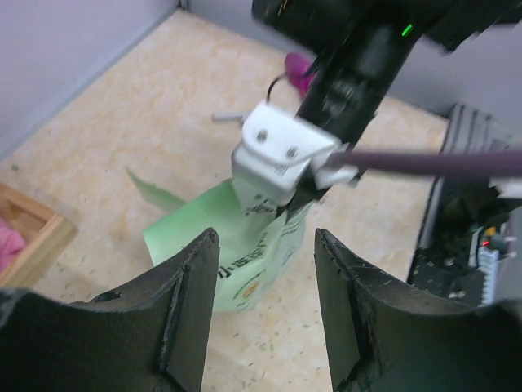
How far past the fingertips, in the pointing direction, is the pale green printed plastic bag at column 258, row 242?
About 8.5 centimeters along the axis.
